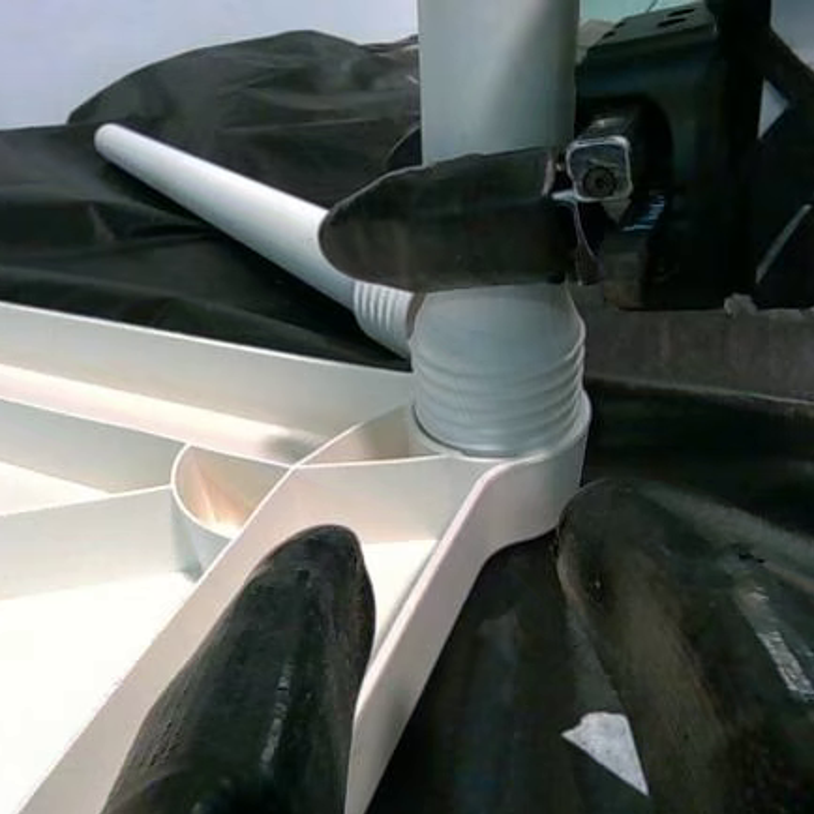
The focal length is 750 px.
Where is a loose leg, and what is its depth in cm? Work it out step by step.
Position in the image: (233, 207)
Edge pixels: (249, 246), (285, 193)
Size in the image = √((285 − 249)² + (246 − 193)²) = 64 px
Actual size ≈ 2.9 cm
Depth = focal length × actual size ÷ size in the image = 750 × 2.9 ÷ 64 = 34.0 cm
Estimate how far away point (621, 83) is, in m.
0.137
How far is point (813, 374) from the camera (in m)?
0.244
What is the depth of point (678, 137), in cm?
13.4
